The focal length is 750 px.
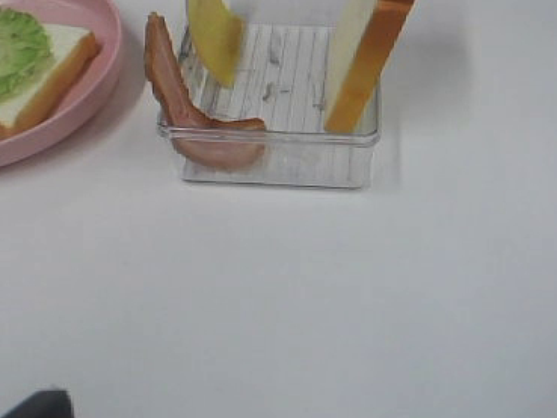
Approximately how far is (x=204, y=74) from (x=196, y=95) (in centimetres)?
1.8

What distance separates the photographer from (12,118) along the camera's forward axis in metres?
0.49

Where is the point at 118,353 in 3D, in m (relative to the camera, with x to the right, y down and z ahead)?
(-0.085, 0.077, 0.404)

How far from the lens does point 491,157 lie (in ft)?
1.60

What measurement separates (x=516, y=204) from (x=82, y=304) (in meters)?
0.26

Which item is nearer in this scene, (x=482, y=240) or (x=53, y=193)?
(x=482, y=240)

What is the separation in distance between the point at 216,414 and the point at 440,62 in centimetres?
31.2

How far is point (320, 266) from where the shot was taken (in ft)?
1.43

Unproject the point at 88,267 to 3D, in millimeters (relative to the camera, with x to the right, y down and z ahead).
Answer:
(-110, 34, 443)

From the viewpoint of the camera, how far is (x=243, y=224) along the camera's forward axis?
460 millimetres

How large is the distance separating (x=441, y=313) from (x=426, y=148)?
130 millimetres

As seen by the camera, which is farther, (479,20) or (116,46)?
(479,20)

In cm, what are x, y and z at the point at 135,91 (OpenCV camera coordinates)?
(-10.1, -8.3, 54.5)

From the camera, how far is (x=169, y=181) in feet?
1.59

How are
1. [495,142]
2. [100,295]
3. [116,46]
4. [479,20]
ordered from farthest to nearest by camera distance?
[479,20] > [116,46] > [495,142] > [100,295]

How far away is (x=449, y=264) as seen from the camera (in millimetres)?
431

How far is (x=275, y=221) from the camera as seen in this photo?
0.46 meters

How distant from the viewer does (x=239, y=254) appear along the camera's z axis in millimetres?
444

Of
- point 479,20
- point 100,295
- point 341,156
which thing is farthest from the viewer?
point 479,20

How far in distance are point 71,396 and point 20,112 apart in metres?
0.20

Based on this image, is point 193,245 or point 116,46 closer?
point 193,245

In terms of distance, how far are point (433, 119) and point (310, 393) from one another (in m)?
0.22

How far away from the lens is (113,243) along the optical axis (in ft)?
1.49
